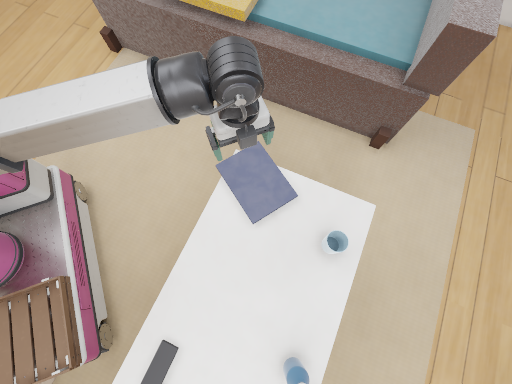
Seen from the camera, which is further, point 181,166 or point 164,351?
point 181,166

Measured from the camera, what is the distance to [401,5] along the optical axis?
1.299 m

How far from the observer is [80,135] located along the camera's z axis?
0.378 meters

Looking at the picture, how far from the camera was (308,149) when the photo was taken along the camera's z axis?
1.523 metres

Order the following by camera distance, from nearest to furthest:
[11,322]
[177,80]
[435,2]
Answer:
[177,80] → [11,322] → [435,2]

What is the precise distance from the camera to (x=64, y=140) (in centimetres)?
38.2

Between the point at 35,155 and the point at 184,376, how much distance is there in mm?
705

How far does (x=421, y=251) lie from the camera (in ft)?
4.372

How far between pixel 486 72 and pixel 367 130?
98.1cm

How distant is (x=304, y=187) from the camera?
3.147 ft

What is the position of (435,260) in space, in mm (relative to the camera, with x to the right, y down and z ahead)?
(892, 341, 1318)

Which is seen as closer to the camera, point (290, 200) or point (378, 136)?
point (290, 200)

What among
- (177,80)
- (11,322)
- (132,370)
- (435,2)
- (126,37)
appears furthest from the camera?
(126,37)

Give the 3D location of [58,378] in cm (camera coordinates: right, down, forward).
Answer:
(-86.0, 81.2, 115.5)

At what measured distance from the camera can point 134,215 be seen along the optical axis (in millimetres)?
1395

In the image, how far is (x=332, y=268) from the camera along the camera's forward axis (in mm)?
866

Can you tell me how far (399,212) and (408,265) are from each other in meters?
0.270

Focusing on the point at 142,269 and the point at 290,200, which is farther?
the point at 142,269

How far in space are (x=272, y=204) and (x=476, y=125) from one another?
4.886 ft

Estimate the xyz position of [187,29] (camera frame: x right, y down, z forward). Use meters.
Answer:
(-0.360, -0.855, 1.395)

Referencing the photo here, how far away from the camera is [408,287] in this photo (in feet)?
4.189

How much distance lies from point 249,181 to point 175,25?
104.0 cm

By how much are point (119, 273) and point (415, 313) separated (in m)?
1.425
